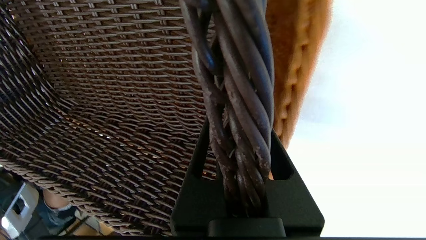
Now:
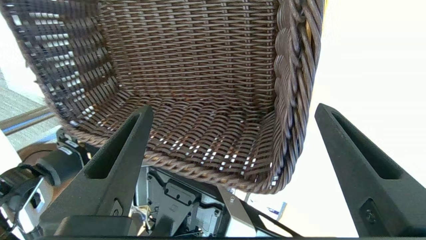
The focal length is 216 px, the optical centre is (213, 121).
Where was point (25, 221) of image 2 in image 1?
[8, 227]
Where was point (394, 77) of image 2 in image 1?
[412, 83]
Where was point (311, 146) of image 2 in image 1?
[313, 153]
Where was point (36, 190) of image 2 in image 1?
[18, 197]
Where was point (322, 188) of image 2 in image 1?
[323, 197]
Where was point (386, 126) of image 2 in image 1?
[397, 136]
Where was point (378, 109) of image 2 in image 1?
[389, 117]
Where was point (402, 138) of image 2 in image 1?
[414, 150]
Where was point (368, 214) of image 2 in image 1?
on the gripper
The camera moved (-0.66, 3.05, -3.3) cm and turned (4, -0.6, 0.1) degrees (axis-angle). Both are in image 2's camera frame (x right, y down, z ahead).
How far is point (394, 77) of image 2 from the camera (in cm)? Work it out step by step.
Match in image 1: (412, 83)
Lens distortion: small
Without the rotation = (412, 83) rotated by (-4, 0.6, -0.1) degrees = (414, 98)
Parallax in y = 98 - 77 = 21 px
Pixels from centre = 98 - 121 = -23 px
Depth = (focal length × move down - pixels from centre × move ahead) / parallax = (216 × 3.05 - (-23) × (-3.3)) / 21 = (658.8 - 75.9) / 21 = 582.9 / 21 = 27.8 cm
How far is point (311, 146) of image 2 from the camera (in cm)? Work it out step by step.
Match in image 1: (313, 153)
Lens distortion: small
Without the rotation = (313, 153) rotated by (-4, 0.6, -0.1) degrees = (317, 169)
Parallax in y = 169 - 146 = 23 px
Pixels from centre = 169 - 121 = 48 px
Depth = (focal length × move down - pixels from centre × move ahead) / parallax = (216 × 3.05 - 48 × (-3.3)) / 23 = (658.8 - (-158.4)) / 23 = 817.2 / 23 = 35.5 cm
